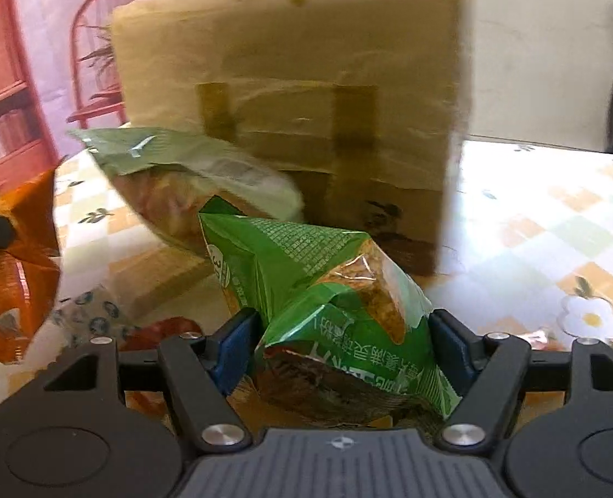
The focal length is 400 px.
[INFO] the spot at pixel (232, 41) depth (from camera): 25cm
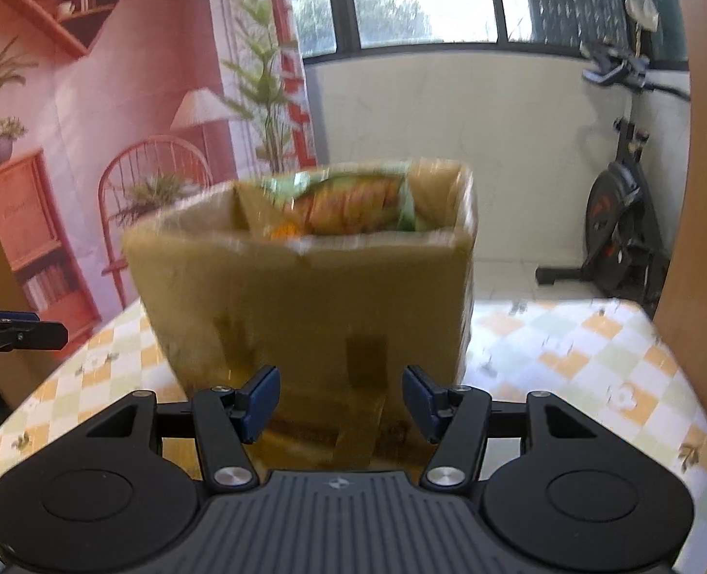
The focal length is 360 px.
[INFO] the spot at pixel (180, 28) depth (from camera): 86cm
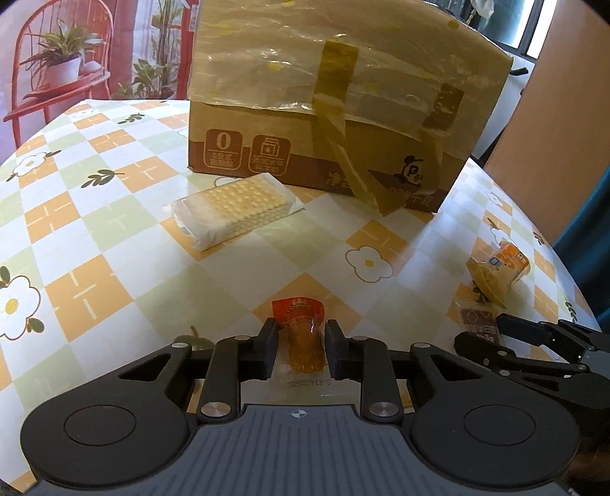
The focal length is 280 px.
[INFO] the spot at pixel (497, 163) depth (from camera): 56cm
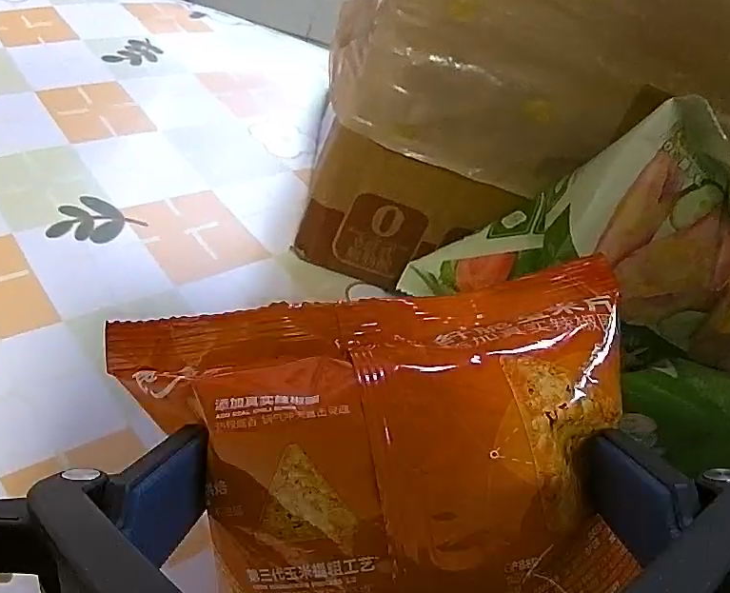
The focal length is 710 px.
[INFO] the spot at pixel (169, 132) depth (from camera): 38cm
